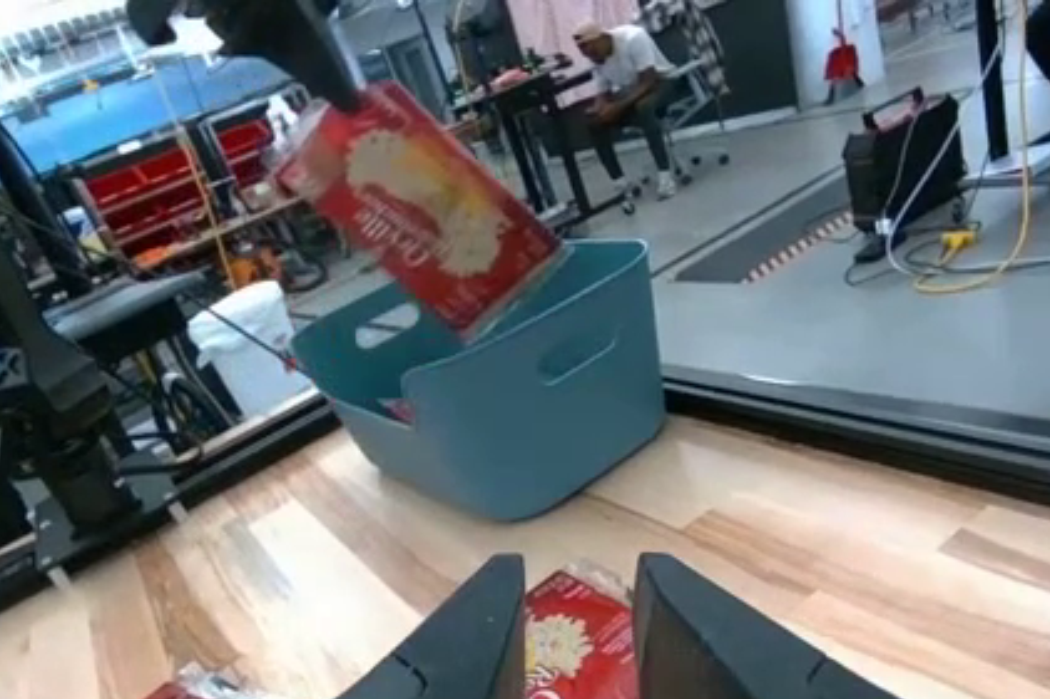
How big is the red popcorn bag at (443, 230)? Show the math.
True size ≈ 16.3 cm
Endpoints: (314, 109), (516, 298)
Apparent size = √((516 − 314)² + (298 − 109)²) = 277 px
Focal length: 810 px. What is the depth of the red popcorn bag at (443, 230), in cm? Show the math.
Depth = focal length × true size ÷ apparent size = 810 × 16.3 ÷ 277 = 47.7 cm
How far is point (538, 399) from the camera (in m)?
0.472
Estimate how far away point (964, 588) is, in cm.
32.0
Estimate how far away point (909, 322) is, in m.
2.250
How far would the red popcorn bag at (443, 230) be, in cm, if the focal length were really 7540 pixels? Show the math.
Depth = focal length × true size ÷ apparent size = 7540 × 16.3 ÷ 277 = 443.7 cm
